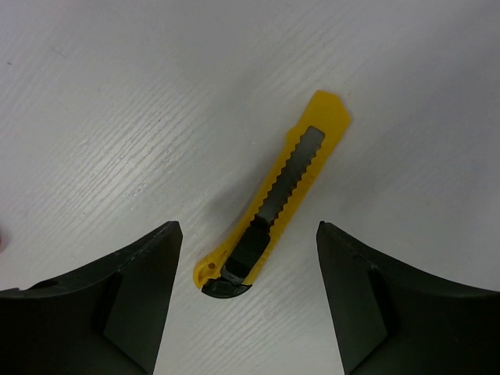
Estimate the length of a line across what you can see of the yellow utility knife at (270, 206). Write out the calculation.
True size ≈ 12.8 cm
Opposite edges: (210, 295), (341, 104)
Size in the image = sqrt((341 - 210)^2 + (295 - 104)^2) = 232 px
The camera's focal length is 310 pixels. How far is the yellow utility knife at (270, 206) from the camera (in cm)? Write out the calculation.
Depth = focal length * true size / size in the image = 310 * 12.8 / 232 = 17.1 cm
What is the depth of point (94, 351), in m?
0.07
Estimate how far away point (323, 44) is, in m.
0.15
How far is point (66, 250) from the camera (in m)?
0.19
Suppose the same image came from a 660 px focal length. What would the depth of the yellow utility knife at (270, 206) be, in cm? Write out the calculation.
Depth = focal length * true size / size in the image = 660 * 12.8 / 232 = 36.4 cm
